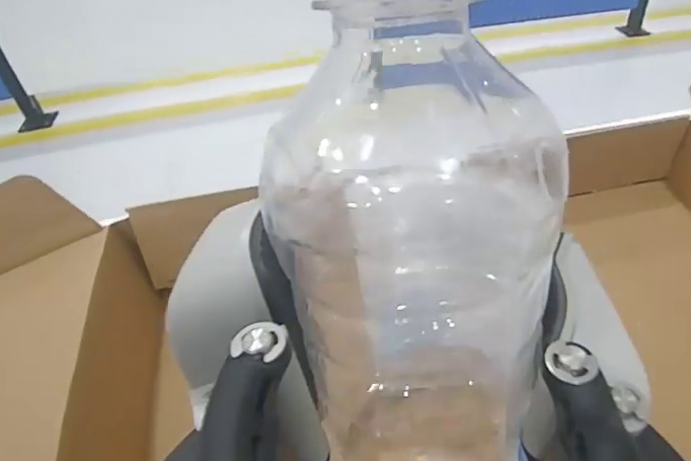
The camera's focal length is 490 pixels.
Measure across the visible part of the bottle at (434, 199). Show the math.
Physical size ≈ 6.4 cm
Endpoints: (260, 176), (562, 217)
Size in the image = √((562 - 260)² + (217 - 176)²) = 305 px
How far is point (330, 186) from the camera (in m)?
0.091
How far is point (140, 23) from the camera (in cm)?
201.3
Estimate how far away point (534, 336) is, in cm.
10.7
